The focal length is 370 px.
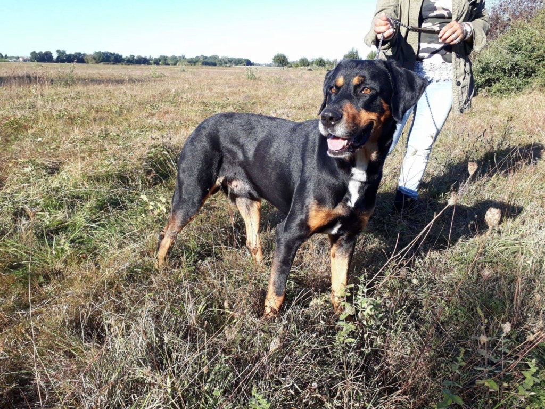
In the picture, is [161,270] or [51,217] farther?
[51,217]

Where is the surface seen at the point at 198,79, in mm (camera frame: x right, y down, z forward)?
(-4502, -7623, 22797)

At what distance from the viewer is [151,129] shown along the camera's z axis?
6910mm

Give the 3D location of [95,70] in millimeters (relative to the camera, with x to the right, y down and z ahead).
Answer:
(-16555, -12534, 34812)

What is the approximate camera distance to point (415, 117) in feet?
13.1

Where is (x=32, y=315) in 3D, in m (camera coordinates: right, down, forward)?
(-1.62, 0.75, 2.52)

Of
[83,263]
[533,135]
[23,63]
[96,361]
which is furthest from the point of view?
[23,63]

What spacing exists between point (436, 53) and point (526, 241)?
1988mm

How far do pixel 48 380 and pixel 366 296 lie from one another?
203 cm

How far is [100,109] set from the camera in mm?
8375

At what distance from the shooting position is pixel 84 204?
13.0 feet

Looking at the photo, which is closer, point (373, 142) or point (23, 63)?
point (373, 142)

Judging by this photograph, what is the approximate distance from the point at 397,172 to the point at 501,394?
136 inches

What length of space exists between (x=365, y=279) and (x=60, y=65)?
101 ft

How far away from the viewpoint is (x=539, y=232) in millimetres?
3430

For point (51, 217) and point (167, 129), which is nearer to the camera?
point (51, 217)

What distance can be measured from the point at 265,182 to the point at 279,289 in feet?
3.32

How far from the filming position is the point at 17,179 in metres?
4.21

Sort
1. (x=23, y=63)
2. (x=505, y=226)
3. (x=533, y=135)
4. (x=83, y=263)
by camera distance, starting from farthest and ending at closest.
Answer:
(x=23, y=63) → (x=533, y=135) → (x=505, y=226) → (x=83, y=263)

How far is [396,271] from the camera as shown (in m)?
2.87

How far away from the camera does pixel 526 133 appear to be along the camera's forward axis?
6.94 m

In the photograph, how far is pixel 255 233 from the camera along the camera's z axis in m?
3.60

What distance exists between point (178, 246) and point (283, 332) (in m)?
1.49
